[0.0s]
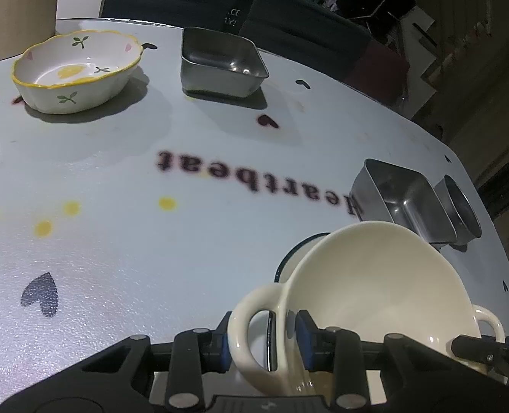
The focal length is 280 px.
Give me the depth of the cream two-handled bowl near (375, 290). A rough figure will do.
20 cm
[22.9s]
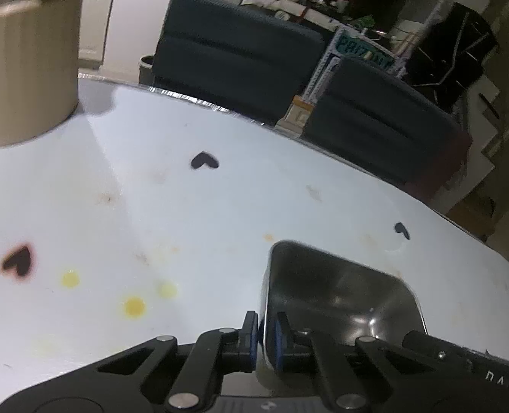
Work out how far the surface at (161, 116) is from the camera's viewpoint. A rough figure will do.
32 cm
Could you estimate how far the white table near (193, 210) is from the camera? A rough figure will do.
24 cm
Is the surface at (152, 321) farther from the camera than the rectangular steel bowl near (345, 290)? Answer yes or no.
no
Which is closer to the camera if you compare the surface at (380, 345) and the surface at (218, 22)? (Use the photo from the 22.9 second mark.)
the surface at (380, 345)
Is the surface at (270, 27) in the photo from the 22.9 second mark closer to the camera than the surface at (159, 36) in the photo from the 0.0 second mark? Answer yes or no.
no
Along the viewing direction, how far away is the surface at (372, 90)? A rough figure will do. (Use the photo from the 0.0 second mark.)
182 cm
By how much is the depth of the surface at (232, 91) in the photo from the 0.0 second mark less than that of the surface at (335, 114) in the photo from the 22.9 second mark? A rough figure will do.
36 cm
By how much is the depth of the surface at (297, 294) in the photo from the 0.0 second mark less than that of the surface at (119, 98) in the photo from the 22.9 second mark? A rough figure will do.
17 cm
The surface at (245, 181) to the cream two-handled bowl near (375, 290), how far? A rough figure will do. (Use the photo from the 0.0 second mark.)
15 cm
